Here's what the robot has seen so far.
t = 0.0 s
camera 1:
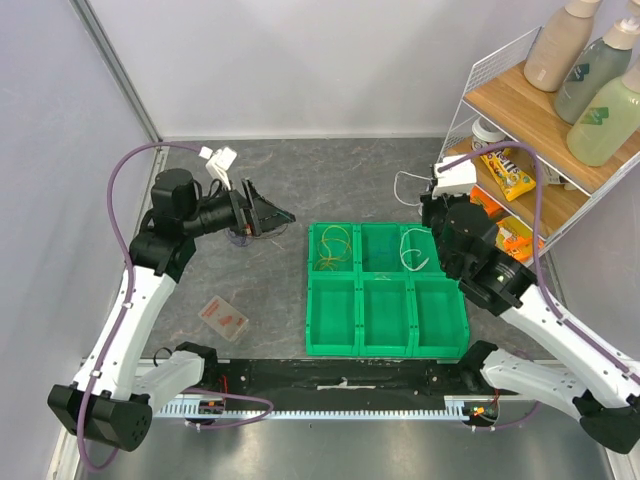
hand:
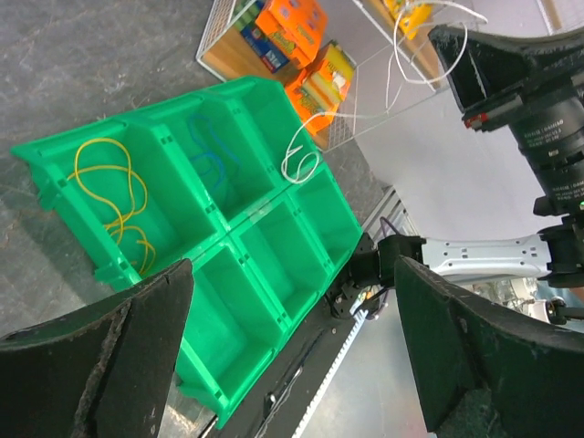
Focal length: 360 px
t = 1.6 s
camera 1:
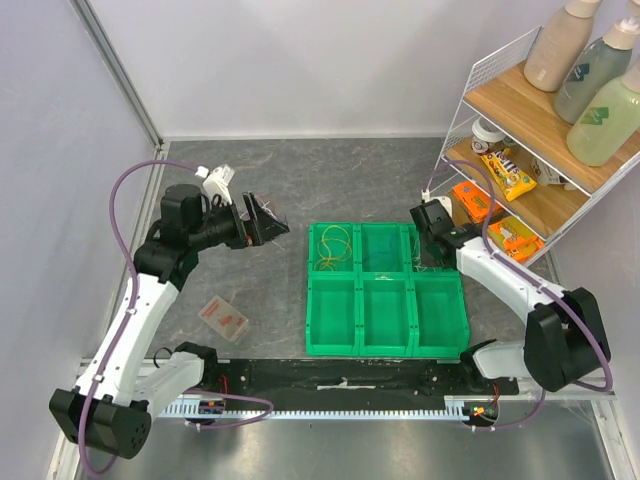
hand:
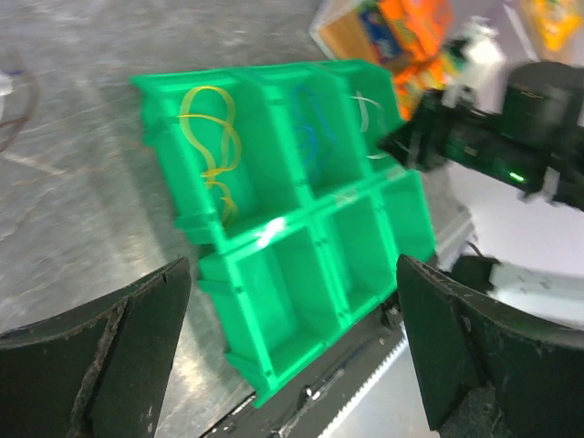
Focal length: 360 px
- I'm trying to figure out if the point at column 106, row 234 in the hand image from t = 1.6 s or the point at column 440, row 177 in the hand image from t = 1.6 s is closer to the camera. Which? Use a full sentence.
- I'd say the point at column 106, row 234 in the hand image from t = 1.6 s.
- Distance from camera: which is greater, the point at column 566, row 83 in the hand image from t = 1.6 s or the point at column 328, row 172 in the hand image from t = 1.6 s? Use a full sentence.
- The point at column 328, row 172 in the hand image from t = 1.6 s, it's more distant.
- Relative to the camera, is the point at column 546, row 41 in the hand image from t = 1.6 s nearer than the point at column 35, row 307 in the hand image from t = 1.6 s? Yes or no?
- no
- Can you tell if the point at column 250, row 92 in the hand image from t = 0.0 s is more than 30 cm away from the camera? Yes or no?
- yes
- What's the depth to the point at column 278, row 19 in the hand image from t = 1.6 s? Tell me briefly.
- I'd say 49.7 cm.
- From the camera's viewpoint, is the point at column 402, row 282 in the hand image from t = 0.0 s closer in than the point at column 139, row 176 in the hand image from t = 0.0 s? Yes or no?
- yes
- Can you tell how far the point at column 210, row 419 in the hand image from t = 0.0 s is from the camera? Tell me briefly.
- I'd estimate 42.6 cm.
